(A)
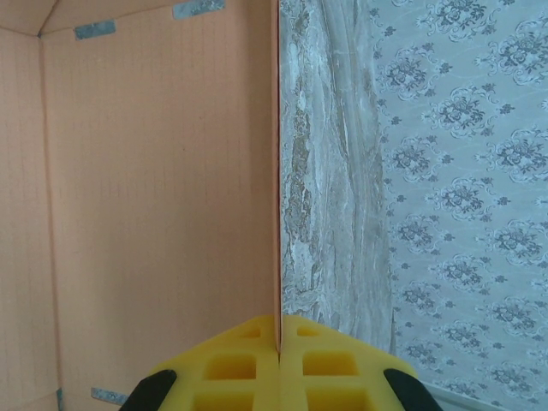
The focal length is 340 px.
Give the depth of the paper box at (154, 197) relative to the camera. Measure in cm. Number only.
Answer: 15.6
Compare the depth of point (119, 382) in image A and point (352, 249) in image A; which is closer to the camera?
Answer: point (119, 382) in image A
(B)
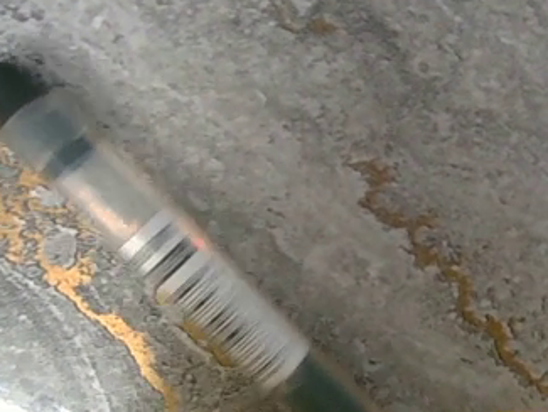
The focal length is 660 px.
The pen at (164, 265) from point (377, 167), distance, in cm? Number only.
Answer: 3.2
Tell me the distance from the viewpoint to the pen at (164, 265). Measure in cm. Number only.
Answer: 9.2
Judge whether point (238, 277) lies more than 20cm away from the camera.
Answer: No
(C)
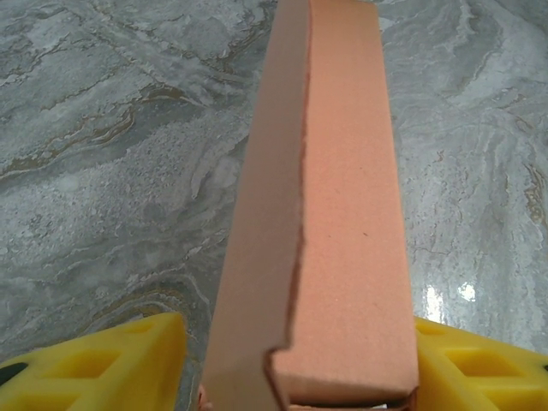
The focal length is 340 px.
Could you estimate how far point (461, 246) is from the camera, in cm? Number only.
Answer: 19.9
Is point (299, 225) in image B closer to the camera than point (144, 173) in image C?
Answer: Yes
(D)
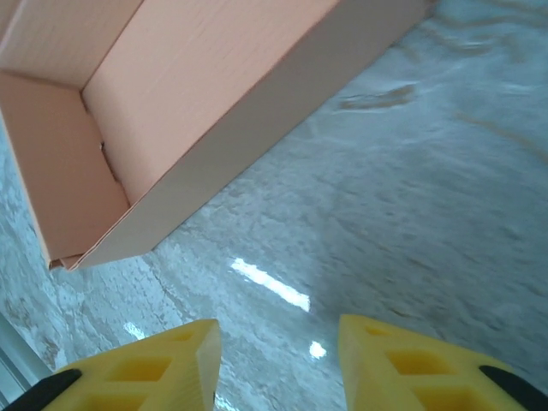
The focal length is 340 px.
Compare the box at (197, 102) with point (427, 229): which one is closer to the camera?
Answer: point (427, 229)
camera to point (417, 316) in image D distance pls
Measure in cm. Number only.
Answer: 10.0
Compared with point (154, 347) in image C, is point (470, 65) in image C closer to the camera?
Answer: No
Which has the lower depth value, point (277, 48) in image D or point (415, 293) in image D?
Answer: point (415, 293) in image D
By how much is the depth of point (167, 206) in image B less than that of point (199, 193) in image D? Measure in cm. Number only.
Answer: 3.5
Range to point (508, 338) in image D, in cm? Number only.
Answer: 8.9
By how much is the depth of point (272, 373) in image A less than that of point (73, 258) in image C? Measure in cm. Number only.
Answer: 11.1
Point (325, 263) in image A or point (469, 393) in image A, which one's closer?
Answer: point (325, 263) in image A
